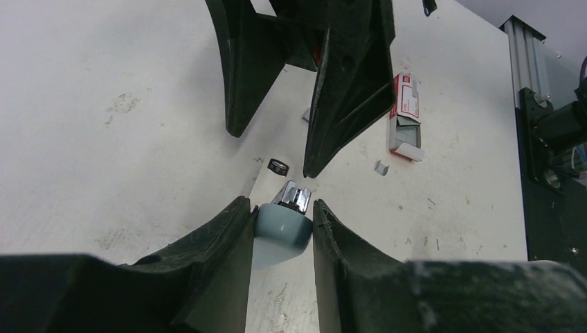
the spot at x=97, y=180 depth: 0.239 metres
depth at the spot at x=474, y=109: 0.458 metres
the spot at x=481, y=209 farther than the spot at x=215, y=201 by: 0.114 metres
